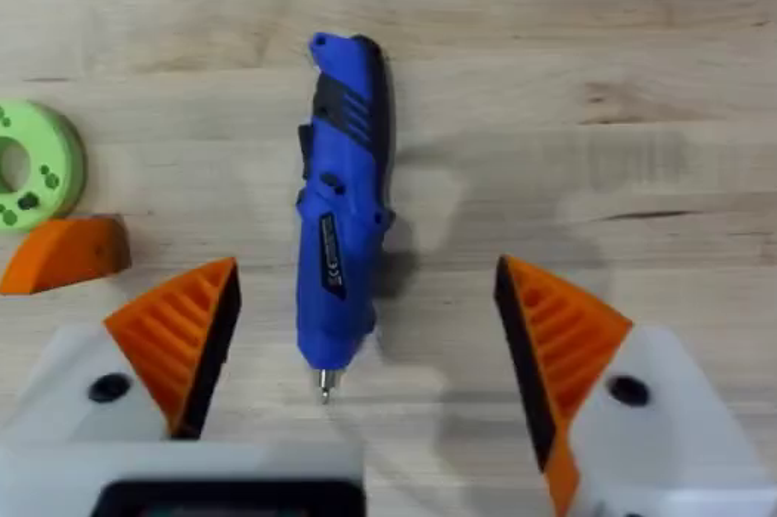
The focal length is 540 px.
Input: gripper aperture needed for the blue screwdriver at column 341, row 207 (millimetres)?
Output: That'd be about 57 mm.
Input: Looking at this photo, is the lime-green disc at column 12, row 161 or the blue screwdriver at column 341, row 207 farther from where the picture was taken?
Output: It's the lime-green disc.
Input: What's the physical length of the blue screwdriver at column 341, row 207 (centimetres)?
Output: 19.7 cm or so.
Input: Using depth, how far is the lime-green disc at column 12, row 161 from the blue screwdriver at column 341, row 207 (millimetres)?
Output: It's about 237 mm.
